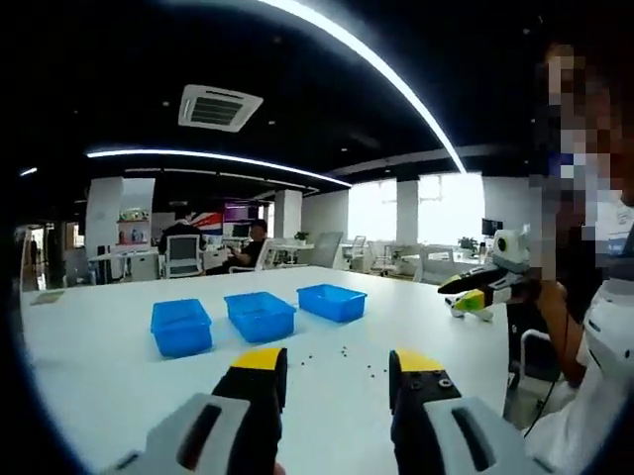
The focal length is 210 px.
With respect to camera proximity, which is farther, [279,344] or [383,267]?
[383,267]

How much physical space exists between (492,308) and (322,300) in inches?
21.64

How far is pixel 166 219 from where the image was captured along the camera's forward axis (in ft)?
13.17

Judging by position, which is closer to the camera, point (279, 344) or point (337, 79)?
point (279, 344)

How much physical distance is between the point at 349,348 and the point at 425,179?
4.90 m

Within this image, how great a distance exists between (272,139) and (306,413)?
368.2cm

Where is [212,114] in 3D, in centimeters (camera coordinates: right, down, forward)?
(-143.5, -168.2, 174.6)

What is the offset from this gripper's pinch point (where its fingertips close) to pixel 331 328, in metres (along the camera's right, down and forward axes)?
(-0.003, 0.114, 0.336)

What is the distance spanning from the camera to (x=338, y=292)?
0.63m

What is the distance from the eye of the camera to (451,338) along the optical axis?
37.5 cm

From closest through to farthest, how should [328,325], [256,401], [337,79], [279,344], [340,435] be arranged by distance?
1. [256,401]
2. [340,435]
3. [279,344]
4. [328,325]
5. [337,79]

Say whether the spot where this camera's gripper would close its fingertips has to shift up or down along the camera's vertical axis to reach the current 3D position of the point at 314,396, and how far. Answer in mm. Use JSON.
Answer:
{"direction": "down", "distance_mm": 133}

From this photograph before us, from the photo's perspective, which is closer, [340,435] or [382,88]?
[340,435]

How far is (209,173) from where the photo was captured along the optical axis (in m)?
4.08

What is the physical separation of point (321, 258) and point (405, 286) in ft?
3.50

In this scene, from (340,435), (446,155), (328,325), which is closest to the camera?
(340,435)

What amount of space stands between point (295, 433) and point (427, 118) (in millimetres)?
2962

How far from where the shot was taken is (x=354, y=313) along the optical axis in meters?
0.52

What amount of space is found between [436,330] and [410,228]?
14.771 ft

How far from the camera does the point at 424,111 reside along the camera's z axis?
189.8 cm

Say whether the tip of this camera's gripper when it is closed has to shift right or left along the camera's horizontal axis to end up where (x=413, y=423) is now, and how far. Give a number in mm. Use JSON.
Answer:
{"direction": "right", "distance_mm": 28}

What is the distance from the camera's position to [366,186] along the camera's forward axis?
5133 millimetres

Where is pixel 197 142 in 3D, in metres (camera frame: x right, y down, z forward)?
(-2.287, -1.906, 2.593)

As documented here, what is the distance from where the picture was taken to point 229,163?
386.8 cm

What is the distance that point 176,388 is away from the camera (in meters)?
0.18

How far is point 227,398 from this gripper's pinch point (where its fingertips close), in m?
0.08

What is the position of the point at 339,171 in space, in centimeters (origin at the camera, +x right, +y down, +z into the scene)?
(13.3, -198.6, 465.4)
